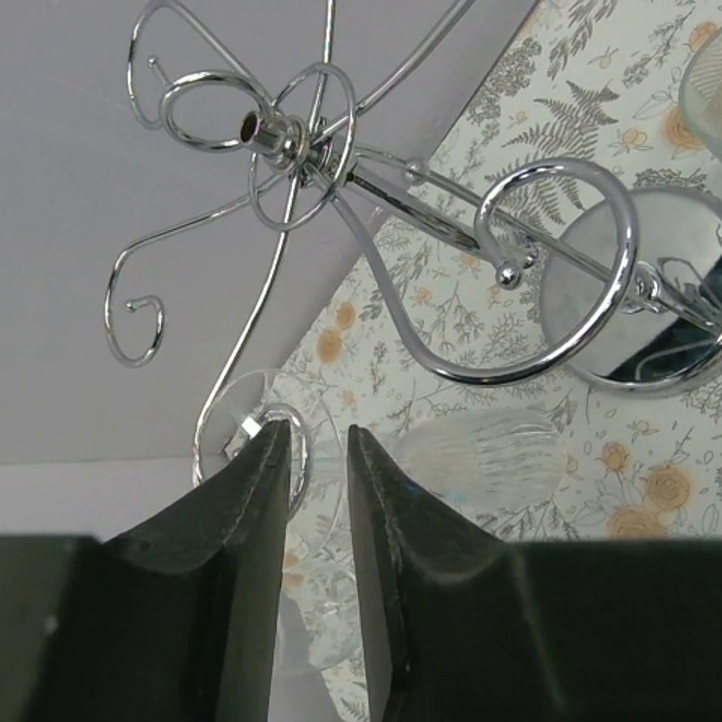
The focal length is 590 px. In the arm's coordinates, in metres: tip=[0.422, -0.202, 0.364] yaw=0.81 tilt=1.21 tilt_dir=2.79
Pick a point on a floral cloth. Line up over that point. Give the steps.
Floral cloth: pixel (715, 459)
Going straight down, the gripper lands at: (704, 449)
Gap right in the picture: about 0.006 m
Gap up in the picture: about -0.007 m
Picture right, in the arm's axes = (cos(yaw), sin(yaw)) = (cos(0.81), sin(0.81)) = (0.689, 0.724)
Picture up, in the arm's axes = (-sin(yaw), cos(yaw)) = (-0.724, 0.689)
Move = gap right * picture right + gap up * picture up = 0.006 * (0.689, 0.724) + (-0.007) * (-0.724, 0.689) = (0.009, 0.000) m
Goal = tip + move = (0.422, -0.202) + (0.009, 0.000) = (0.431, -0.202) m
Distance to move = sqrt(0.009^2 + 0.000^2) = 0.009 m
Lined up before the move (within 0.02 m)? 0.009 < 0.02, so yes
